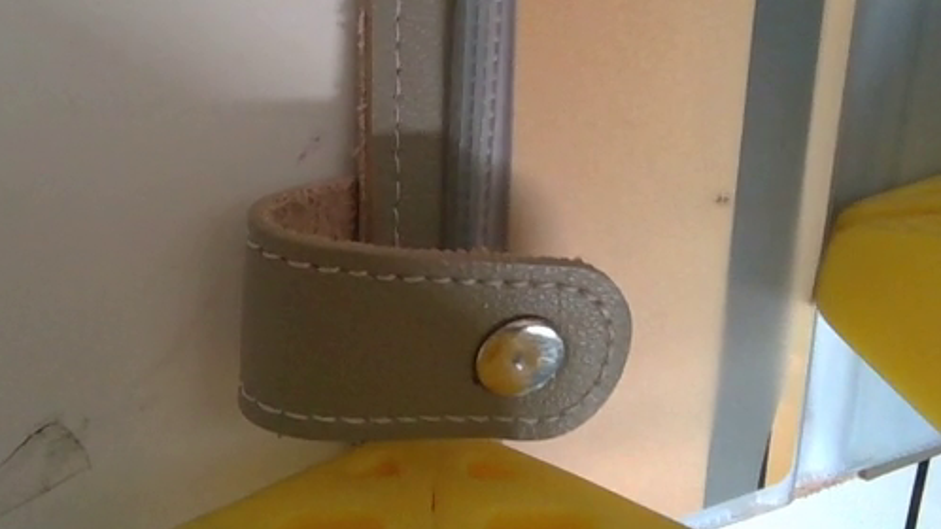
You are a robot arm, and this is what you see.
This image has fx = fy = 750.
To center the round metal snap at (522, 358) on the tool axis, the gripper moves 0.009 m to the right and 0.024 m up.
